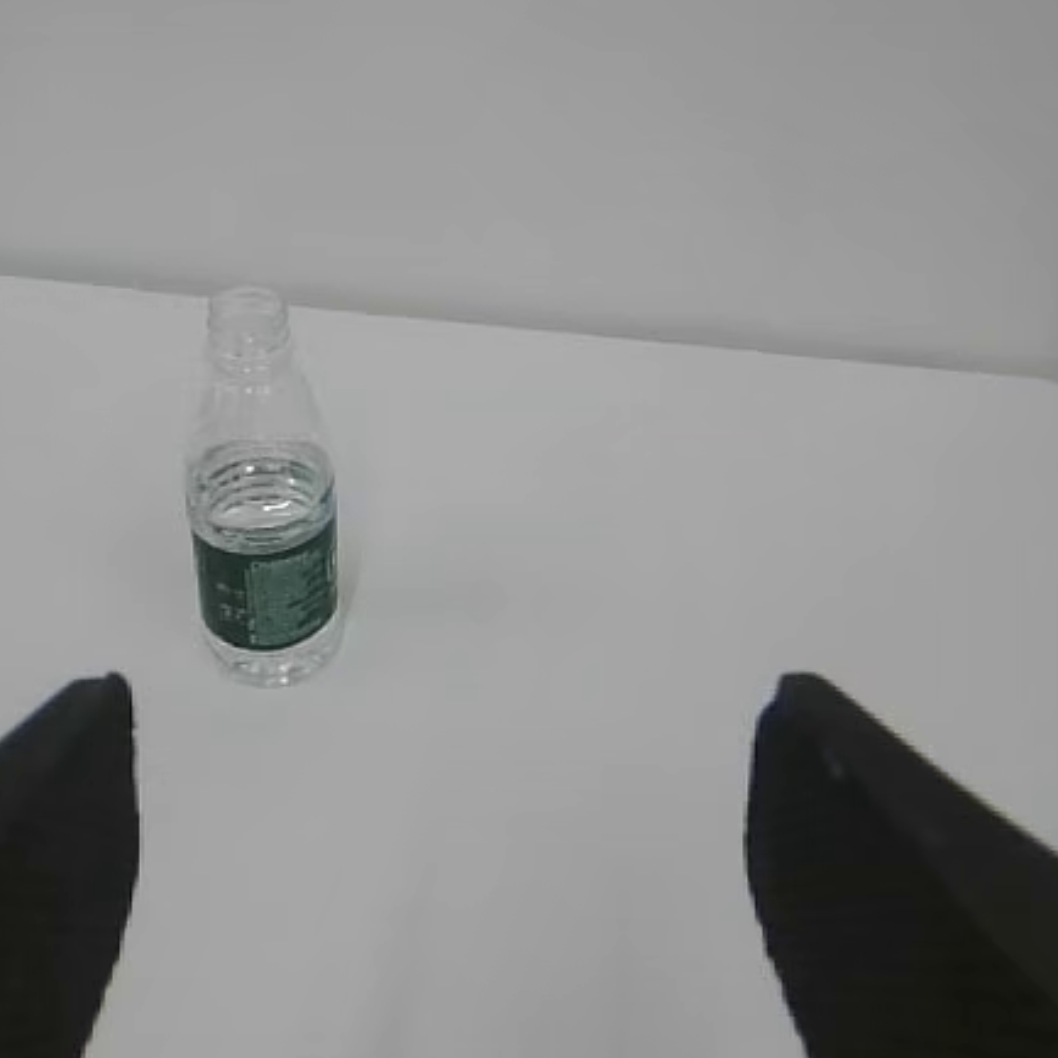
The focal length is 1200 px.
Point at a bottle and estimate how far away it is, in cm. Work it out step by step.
Pixel: (265, 489)
Edges: (187, 492), (335, 480)
Size in the image = √((335 - 187)² + (492 - 480)²) = 148 px
Physical size ≈ 5.8 cm
Distance from the camera = focal length × physical size / size in the image = 1200 × 5.8 / 148 = 47.0 cm
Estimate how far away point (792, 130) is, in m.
0.675
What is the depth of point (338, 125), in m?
0.709
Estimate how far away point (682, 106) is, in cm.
67.6
